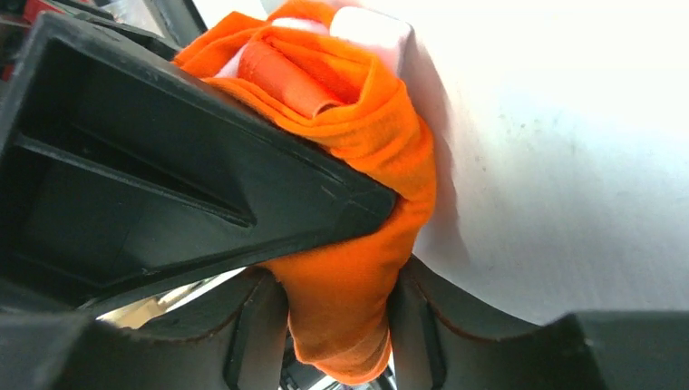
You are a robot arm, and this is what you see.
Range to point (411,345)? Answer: 8.0 centimetres
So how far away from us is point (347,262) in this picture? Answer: 10.2 centimetres
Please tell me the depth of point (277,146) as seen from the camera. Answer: 8.7 centimetres
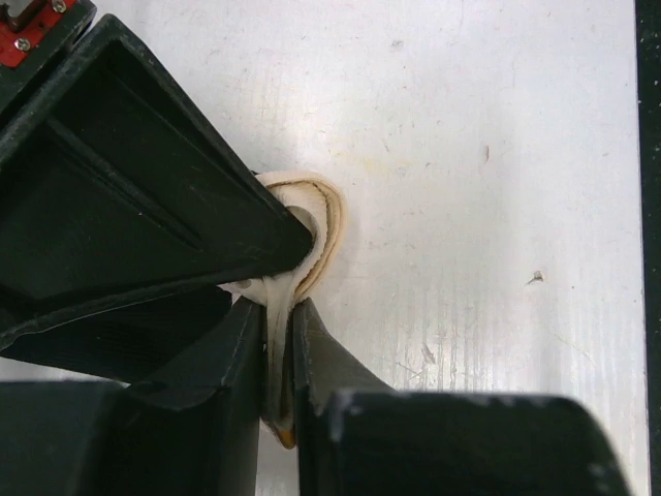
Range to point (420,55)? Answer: 18.4 centimetres
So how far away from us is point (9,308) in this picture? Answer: 8.2 centimetres
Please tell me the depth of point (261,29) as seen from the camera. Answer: 18.5 centimetres
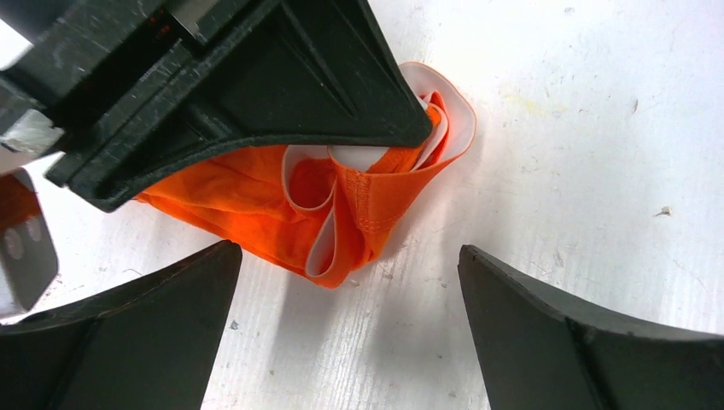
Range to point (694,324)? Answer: 15.2 centimetres
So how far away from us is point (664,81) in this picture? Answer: 16.8 centimetres
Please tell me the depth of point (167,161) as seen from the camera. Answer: 10.4 centimetres
